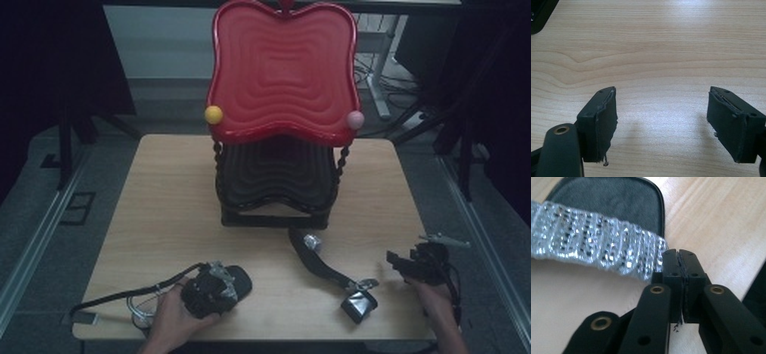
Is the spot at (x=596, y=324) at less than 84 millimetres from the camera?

yes

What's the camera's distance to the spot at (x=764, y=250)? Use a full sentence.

The camera's distance to the spot at (x=764, y=250) comes out to 143 millimetres.

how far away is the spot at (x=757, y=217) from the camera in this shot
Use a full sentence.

The camera's distance to the spot at (x=757, y=217) comes out to 147 millimetres.

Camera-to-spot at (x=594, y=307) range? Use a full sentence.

The range from the camera to the spot at (x=594, y=307) is 123 millimetres.

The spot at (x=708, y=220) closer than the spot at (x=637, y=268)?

no

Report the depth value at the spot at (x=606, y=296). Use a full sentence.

Seen from the camera, the spot at (x=606, y=296) lies at a depth of 125 millimetres.

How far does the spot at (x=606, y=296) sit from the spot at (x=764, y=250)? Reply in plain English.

Straight-line distance, the spot at (x=764, y=250) to the spot at (x=606, y=296): 139 millimetres.

